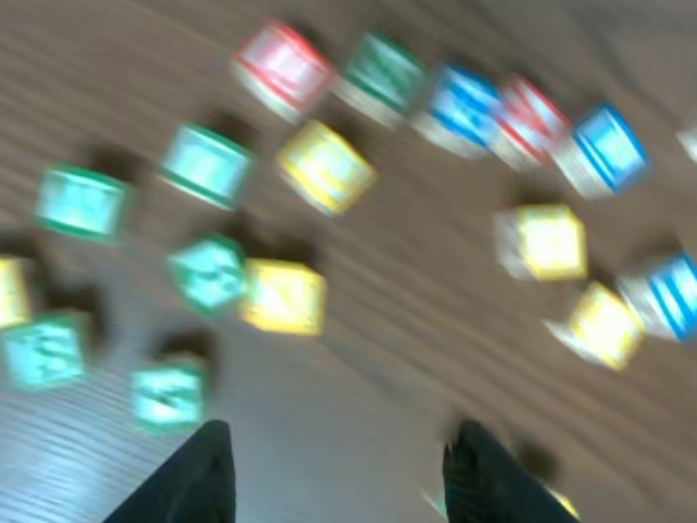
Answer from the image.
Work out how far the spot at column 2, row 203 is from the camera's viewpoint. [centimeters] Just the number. 29.7
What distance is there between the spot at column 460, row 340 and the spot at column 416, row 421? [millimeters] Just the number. 52
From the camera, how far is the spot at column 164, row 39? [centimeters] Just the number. 31.0
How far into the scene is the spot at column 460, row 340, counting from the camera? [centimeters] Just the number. 34.1
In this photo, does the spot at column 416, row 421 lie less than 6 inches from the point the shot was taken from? No.
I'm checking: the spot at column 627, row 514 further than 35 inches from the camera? No.
